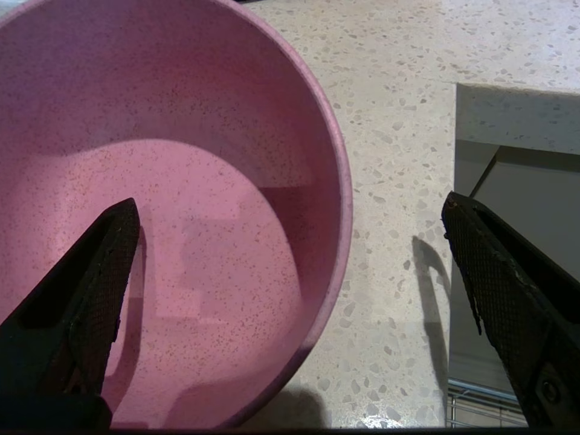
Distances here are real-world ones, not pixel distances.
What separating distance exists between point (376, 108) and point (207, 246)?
10.7 cm

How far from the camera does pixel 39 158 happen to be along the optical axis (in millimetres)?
133

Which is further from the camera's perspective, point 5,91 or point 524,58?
point 524,58

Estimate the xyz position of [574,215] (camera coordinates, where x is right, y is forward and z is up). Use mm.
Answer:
(186, 271, 1)

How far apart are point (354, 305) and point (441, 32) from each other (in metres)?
0.163

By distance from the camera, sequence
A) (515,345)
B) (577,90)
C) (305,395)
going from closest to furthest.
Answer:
1. (515,345)
2. (305,395)
3. (577,90)

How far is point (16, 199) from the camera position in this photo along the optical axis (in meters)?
0.130

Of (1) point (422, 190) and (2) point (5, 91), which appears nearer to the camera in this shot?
(2) point (5, 91)

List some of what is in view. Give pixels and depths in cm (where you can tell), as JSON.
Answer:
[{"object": "pink bowl", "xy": [211, 182]}, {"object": "table", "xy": [403, 121], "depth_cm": 18.7}]

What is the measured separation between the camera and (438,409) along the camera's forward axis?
123mm

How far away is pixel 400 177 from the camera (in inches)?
6.68

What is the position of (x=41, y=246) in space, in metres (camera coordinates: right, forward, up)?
(-0.088, 0.132, -0.010)

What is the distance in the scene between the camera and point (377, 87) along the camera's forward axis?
19.9cm

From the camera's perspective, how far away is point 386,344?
0.133 m

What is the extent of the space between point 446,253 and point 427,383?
0.048 meters

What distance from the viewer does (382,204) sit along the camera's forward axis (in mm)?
162

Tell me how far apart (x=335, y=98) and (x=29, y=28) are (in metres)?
0.132

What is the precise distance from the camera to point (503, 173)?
0.830ft
